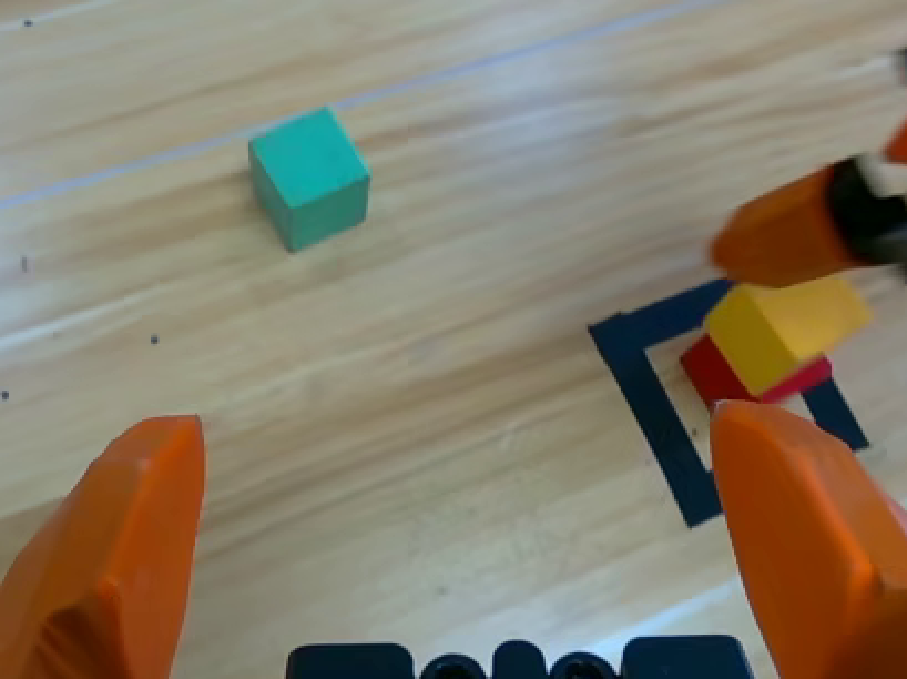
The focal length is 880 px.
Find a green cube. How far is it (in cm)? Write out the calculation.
Pixel: (309, 176)
Edge pixels: (285, 123), (336, 234)
Size in the image = √((336 - 285)² + (234 - 123)²) = 122 px
Physical size ≈ 5.4 cm
Distance from the camera = focal length × physical size / size in the image = 880 × 5.4 / 122 = 39.0 cm
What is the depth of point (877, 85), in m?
0.478
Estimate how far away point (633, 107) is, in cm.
45.6
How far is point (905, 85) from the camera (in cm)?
48.0
